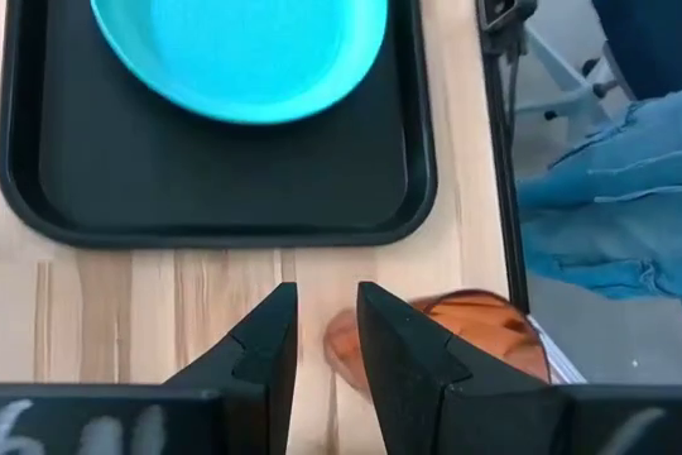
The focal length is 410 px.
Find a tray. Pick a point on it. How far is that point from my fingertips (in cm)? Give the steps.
Where the fingertips would meet: at (332, 302), depth ≈ 11.0 cm
Tray: at (128, 175), depth ≈ 33.4 cm
Forward = object depth − fingertip depth = 33.4 − 11.0 = 22.4 cm
Right of the fingertips ≈ -14.6 cm
Down from the fingertips ≈ -6.5 cm
Straight-line distance = √(forward² + right² + down²) = √(22.4² + (-14.6)² + (-6.5)²) = 27.5 cm
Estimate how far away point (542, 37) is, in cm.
144.2
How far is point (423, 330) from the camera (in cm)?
7.6
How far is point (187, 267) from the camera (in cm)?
33.7
